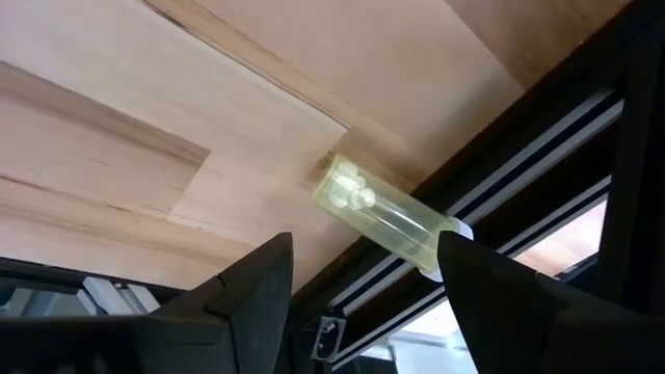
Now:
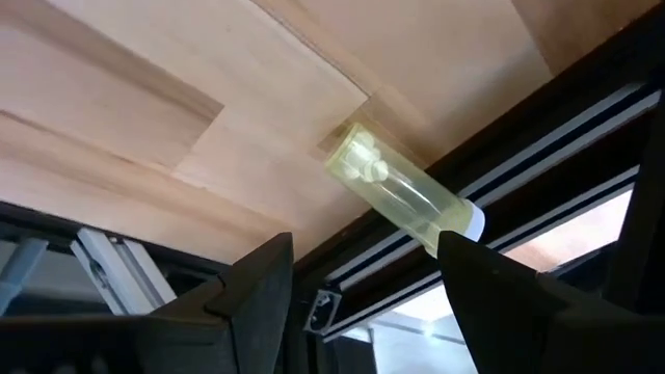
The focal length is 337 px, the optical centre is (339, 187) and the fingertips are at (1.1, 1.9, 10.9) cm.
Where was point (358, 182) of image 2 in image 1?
[346, 211]
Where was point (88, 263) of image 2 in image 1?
[95, 310]
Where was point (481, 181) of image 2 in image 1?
[466, 199]
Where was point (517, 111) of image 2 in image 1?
[494, 128]
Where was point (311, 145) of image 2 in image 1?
[299, 178]
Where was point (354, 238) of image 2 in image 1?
[352, 263]
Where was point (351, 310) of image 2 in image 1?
[357, 334]
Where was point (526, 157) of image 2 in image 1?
[506, 172]
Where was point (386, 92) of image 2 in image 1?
[364, 123]
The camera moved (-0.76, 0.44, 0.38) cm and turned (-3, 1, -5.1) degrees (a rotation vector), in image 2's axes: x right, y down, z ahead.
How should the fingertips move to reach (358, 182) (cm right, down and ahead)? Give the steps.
Match in image 1: (346, 211)
Lens distortion: small
Corrected for the turn = (346, 211) rotated by (3, -1, 5.1) degrees = (339, 194)
Disparity in x = 339 - 358 = -19 px
Pixels from centre = 339 - 339 = 0 px
Depth = (focal length * move right - pixels from centre * move ahead) / disparity = (337 * (-0.76) - 0 * 0.38) / (-19) = (-256.12 - 0) / (-19) = -256.12 / (-19) = 13.5 cm
Right of the camera = (x - centre x) * depth / focal length = (358 - 339) * 13.5 / 337 = 0.8 cm
Down from the camera = (y - centre y) * depth / focal length = (182 - 187) * 13.5 / 337 = -0.2 cm
From the fingertips = (right, down, depth) - fingertips = (0.8, -0.2, 13.5) - (1.1, 1.9, 10.9) = (-0.3, -2.1, 2.6) cm
Between the fingers? no
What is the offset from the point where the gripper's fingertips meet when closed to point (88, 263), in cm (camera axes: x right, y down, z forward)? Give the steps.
Match in image 1: (95, 310)
Lens distortion: small
Corrected for the turn = (95, 310) rotated by (3, -1, 5.1) degrees = (81, 270)
Disparity in x = 81 - 88 = -7 px, too small to triangulate
Estimated depth ~ 15.7 cm
Right of the camera = (x - centre x) * depth / focal length = (88 - 339) * 15.7 / 337 = -11.7 cm
Down from the camera = (y - centre y) * depth / focal length = (263 - 187) * 15.7 / 337 = 3.5 cm
From the fingertips = (right, down, depth) - fingertips = (-11.7, 3.5, 15.7) - (1.1, 1.9, 10.9) = (-12.8, 1.6, 4.8) cm
Between the fingers? no
